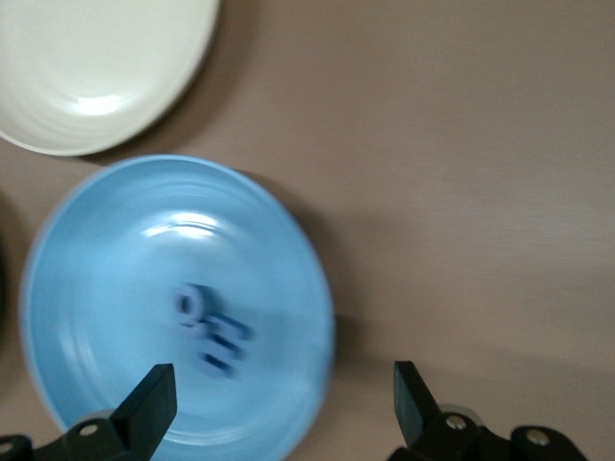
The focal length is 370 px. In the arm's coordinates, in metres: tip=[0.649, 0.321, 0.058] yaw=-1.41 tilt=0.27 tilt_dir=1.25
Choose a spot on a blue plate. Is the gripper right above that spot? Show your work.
Blue plate: at (169, 259)
Where the gripper would land: (313, 334)
Gap right in the image ≈ -0.097 m
Gap up in the image ≈ 0.043 m
Image right, in the arm's axes = (cos(yaw), sin(yaw)) = (cos(-1.41), sin(-1.41)) = (0.160, -0.987)
Image up, in the arm's axes = (-sin(yaw), cos(yaw)) = (0.987, 0.160)
Move = gap right * image right + gap up * image up = -0.097 * (0.160, -0.987) + 0.043 * (0.987, 0.160) = (0.027, 0.103) m
New position = tip + move = (0.649, 0.321) + (0.027, 0.103) = (0.676, 0.424) m
Length of the move = sqrt(0.027^2 + 0.103^2) = 0.106 m
Lined up (within 0.02 m)? 0.106 >= 0.02, so no
